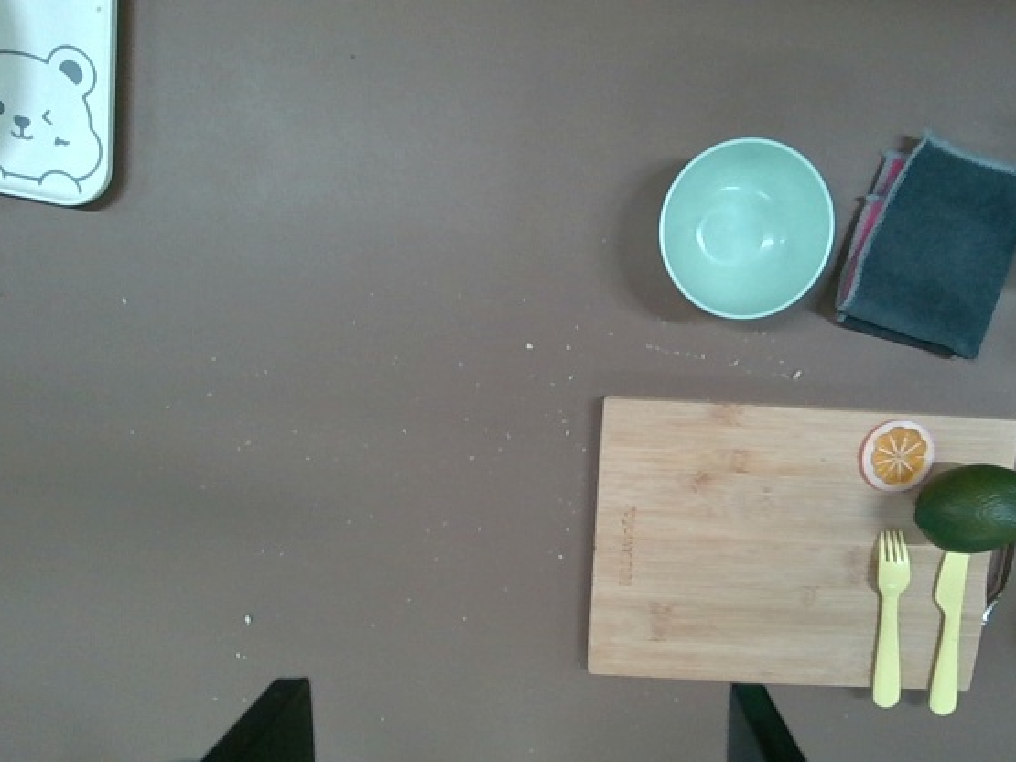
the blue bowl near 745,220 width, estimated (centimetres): 11.8
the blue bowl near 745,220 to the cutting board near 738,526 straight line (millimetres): 236
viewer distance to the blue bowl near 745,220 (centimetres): 51.8
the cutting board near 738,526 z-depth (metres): 0.569
